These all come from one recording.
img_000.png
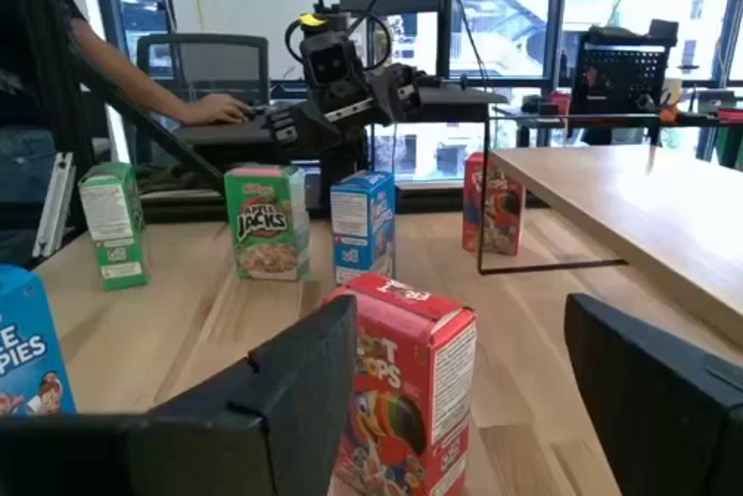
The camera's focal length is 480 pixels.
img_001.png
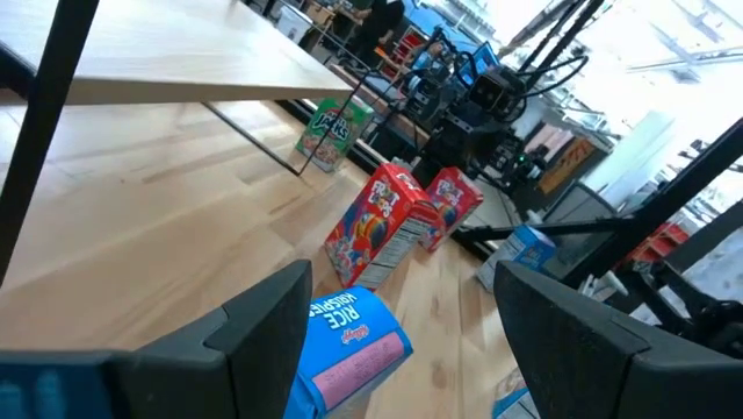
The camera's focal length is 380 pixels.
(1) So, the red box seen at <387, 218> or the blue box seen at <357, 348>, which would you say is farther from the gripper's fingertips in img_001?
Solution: The red box.
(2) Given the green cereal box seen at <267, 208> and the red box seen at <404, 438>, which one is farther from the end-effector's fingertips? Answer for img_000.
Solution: The green cereal box.
